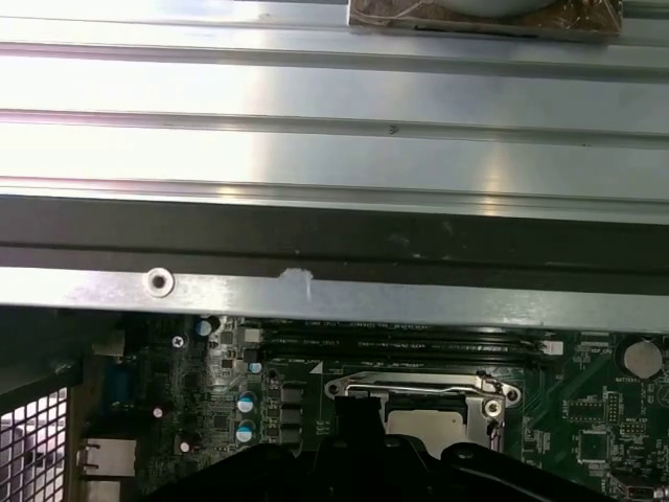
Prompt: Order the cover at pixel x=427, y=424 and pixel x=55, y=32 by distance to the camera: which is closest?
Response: The cover at pixel x=427, y=424.

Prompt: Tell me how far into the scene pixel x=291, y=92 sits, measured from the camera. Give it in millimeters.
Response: 246 mm.

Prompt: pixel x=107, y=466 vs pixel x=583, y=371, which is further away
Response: Pixel x=583, y=371.

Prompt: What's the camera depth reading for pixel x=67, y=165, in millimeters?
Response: 240 mm.

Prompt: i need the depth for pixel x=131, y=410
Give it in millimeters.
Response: 212 mm.

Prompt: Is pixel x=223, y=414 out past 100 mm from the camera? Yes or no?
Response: Yes.

